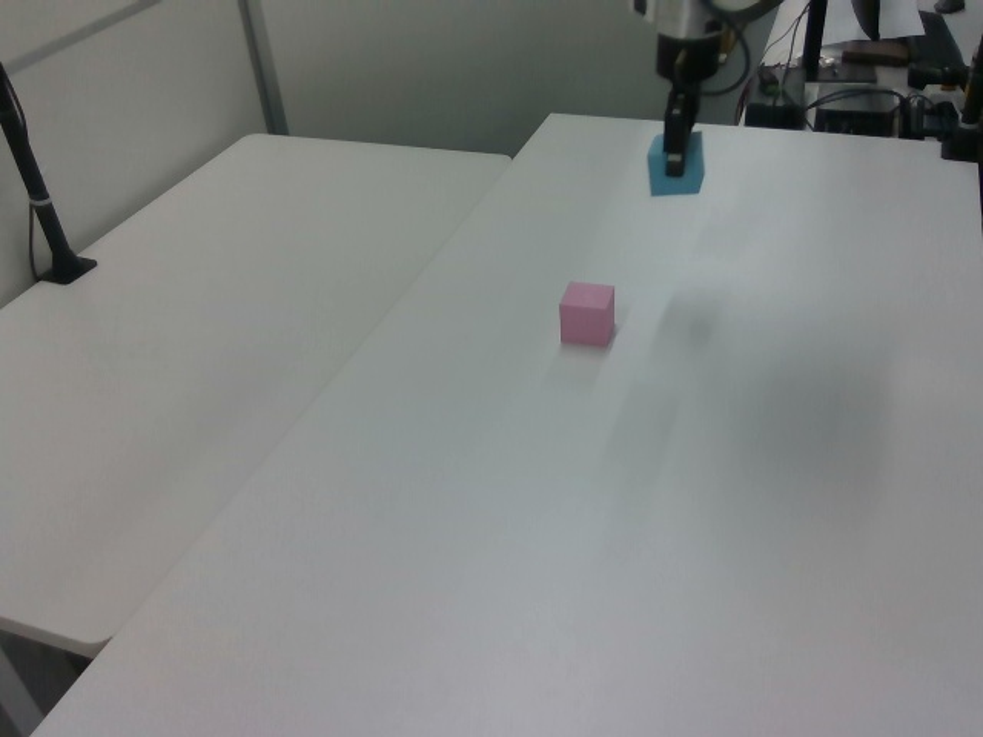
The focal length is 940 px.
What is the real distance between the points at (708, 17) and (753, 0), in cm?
13.8
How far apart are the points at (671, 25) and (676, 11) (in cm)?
1.7
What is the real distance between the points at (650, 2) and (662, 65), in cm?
7.3
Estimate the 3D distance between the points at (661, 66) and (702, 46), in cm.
5.7
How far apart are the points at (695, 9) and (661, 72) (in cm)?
9.2
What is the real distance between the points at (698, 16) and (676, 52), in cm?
5.2
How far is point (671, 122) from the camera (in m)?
1.128
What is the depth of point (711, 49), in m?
1.104
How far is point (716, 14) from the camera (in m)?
0.972
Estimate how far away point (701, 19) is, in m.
1.067
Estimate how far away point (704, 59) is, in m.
1.106
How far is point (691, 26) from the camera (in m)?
1.073
